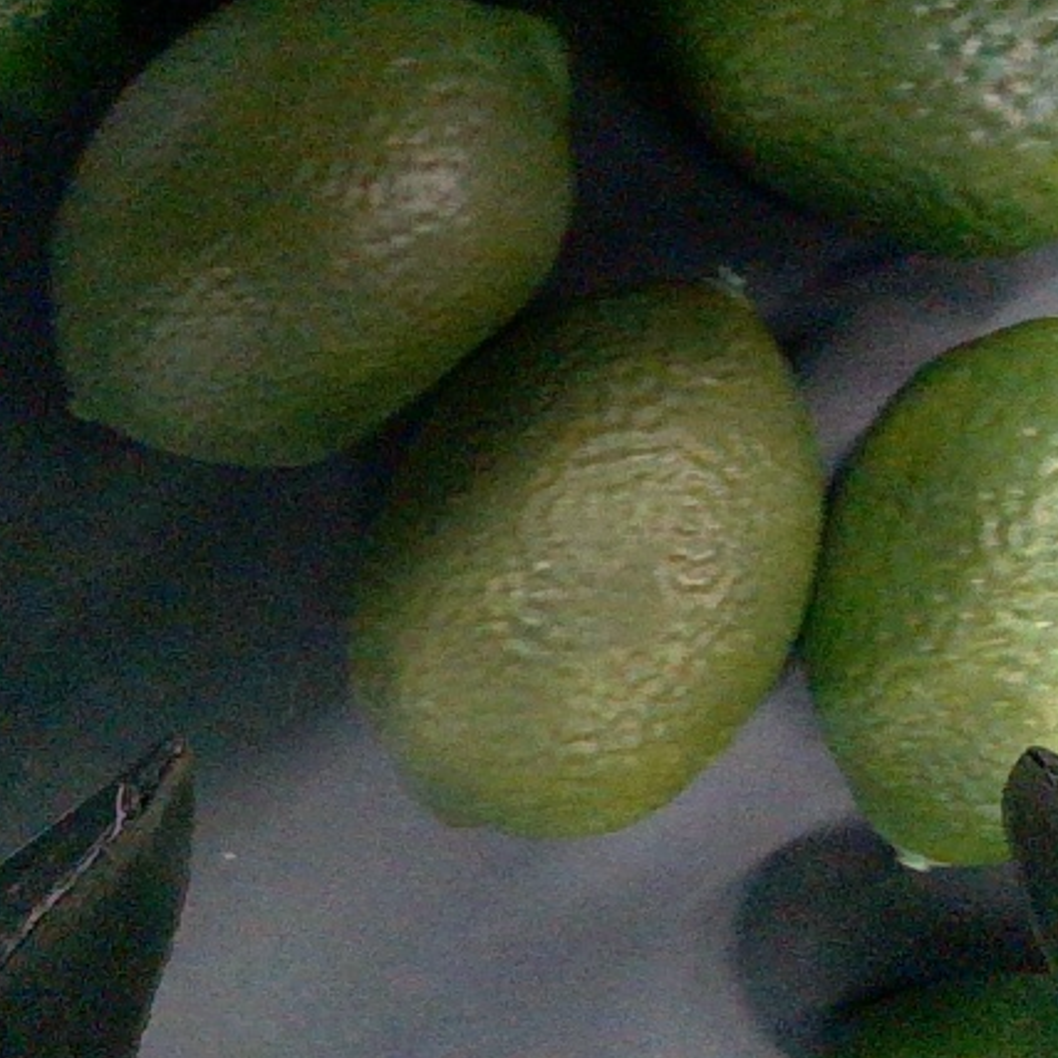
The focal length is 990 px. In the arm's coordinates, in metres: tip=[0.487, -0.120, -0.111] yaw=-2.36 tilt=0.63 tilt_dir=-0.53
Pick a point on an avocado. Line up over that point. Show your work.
Avocado: at (590, 558)
Where the gripper would land: (622, 743)
Gap right in the image ≈ -0.004 m
Gap up in the image ≈ 0.025 m
Image right, in the arm's axes = (cos(yaw), sin(yaw)) = (cos(-2.36), sin(-2.36)) = (-0.710, -0.704)
Image up, in the arm's axes = (-sin(yaw), cos(yaw)) = (0.704, -0.710)
Move = gap right × image right + gap up × image up = -0.004 × (-0.710, -0.704) + 0.025 × (0.704, -0.710) = (0.020, -0.015) m
Target = tip + move = (0.487, -0.120) + (0.020, -0.015) = (0.507, -0.135) m
Distance to move = √(0.020² + (-0.015)²) = 0.025 m
Lined up before moving (within 0.02 m)? 0.025 ≥ 0.02, so no
